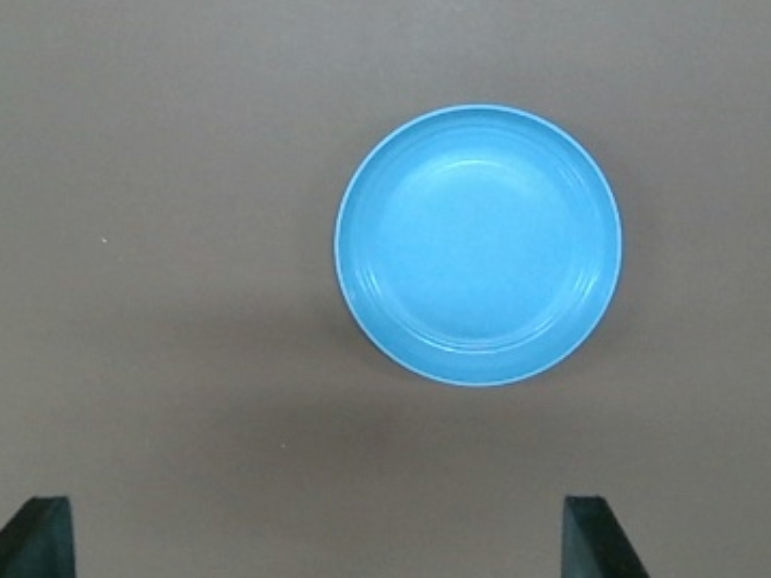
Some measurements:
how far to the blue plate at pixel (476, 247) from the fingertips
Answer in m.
0.436 metres.
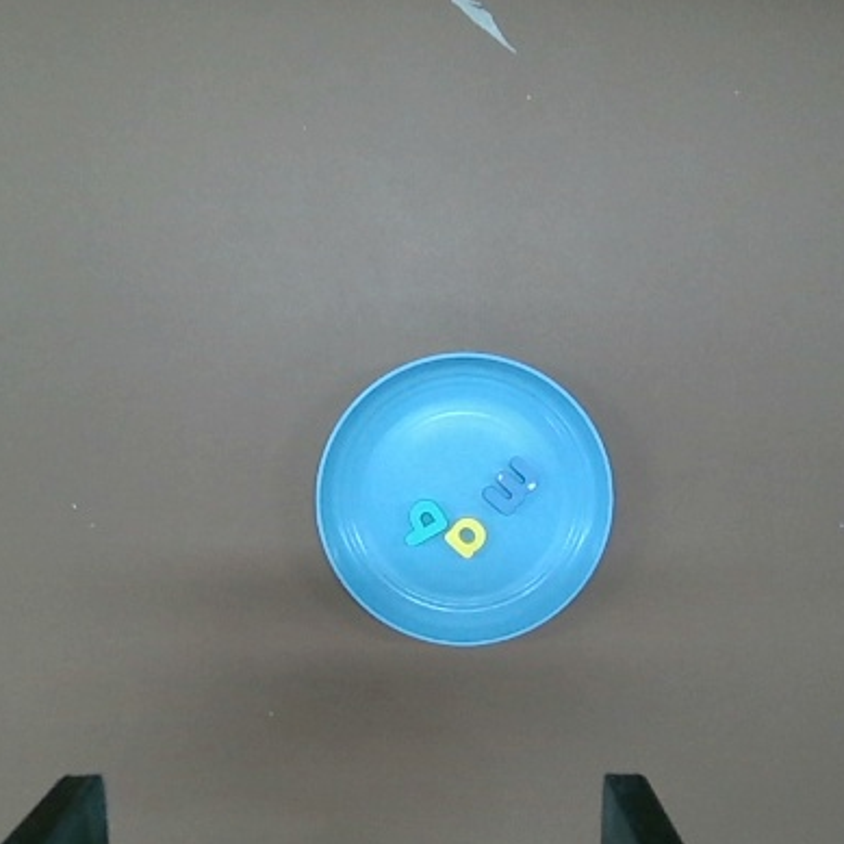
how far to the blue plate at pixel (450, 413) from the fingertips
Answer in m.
0.422 metres.
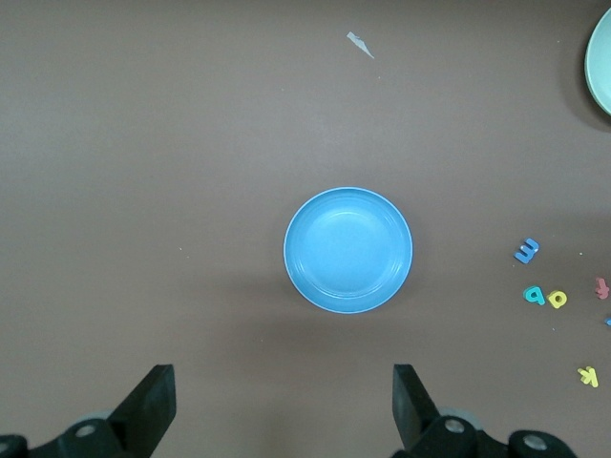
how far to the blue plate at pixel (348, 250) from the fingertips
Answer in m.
0.430 metres.
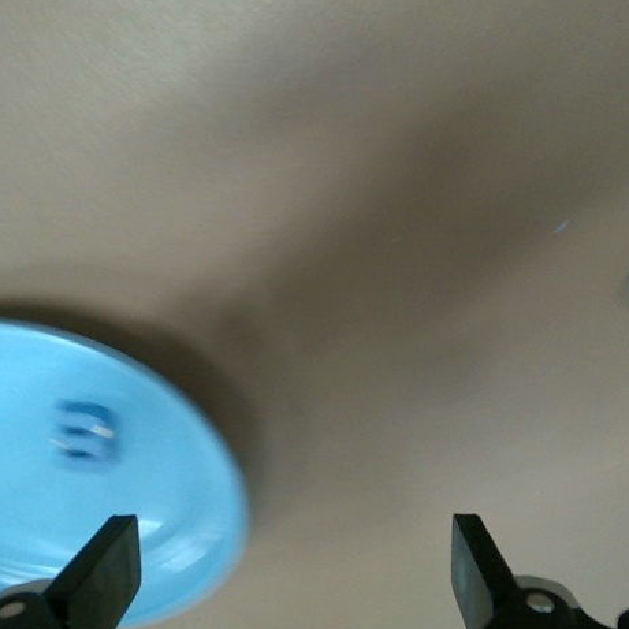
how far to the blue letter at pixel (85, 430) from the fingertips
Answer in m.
0.133 metres.
